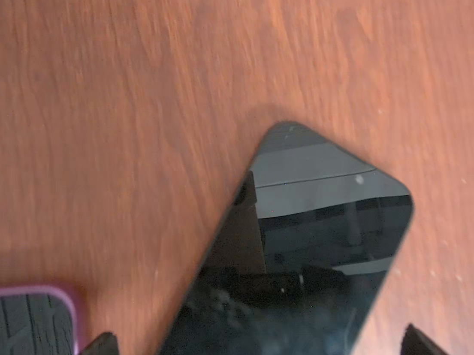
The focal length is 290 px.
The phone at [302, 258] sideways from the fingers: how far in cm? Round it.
Right by 2 centimeters
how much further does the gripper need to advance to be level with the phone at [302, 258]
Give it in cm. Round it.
4 centimeters
